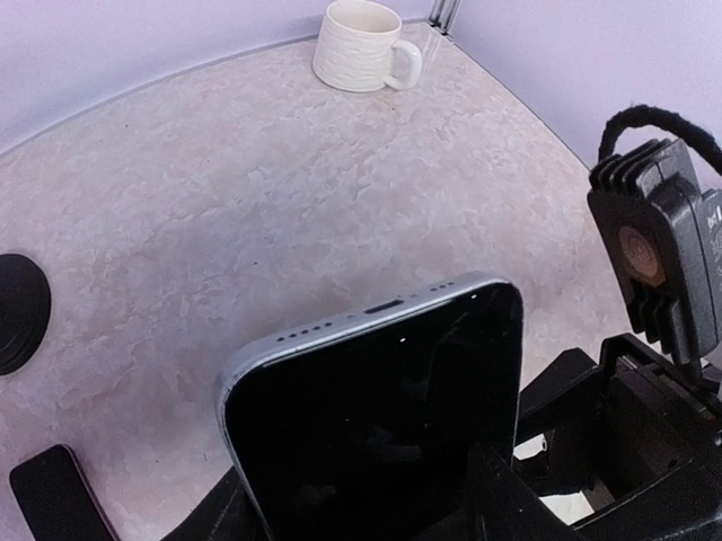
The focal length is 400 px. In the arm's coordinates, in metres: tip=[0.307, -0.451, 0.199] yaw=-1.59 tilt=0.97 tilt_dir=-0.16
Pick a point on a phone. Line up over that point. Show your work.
Phone: pixel (354, 411)
Spot straight below the gripper: (366, 468)
Error right in the picture ≈ -0.007 m
Error up in the picture ≈ 0.011 m
Picture right, in the arm's axes = (cos(yaw), sin(yaw)) = (cos(-1.59), sin(-1.59)) = (-0.019, -1.000)
Picture up, in the arm's axes = (-sin(yaw), cos(yaw)) = (1.000, -0.019)
Move = error right · picture right + error up · picture up = -0.007 · (-0.019, -1.000) + 0.011 · (1.000, -0.019) = (0.011, 0.007) m
New position = tip + move = (0.307, -0.451) + (0.011, 0.007) = (0.318, -0.444) m
Distance to move = √(0.011² + 0.007²) = 0.013 m
Lined up before moving (within 0.02 m)? 0.013 < 0.02, so yes
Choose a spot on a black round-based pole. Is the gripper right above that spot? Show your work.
Black round-based pole: pixel (24, 282)
Spot straight below the gripper: (366, 468)
Error right in the picture ≈ -0.263 m
Error up in the picture ≈ 0.120 m
Picture right, in the arm's axes = (cos(yaw), sin(yaw)) = (cos(-1.59), sin(-1.59)) = (-0.019, -1.000)
Picture up, in the arm's axes = (-sin(yaw), cos(yaw)) = (1.000, -0.019)
Move = error right · picture right + error up · picture up = -0.263 · (-0.019, -1.000) + 0.120 · (1.000, -0.019) = (0.125, 0.261) m
New position = tip + move = (0.307, -0.451) + (0.125, 0.261) = (0.432, -0.190) m
Distance to move = √(0.125² + 0.261²) = 0.289 m
Lined up (within 0.02 m)? 0.289 ≥ 0.02, so no
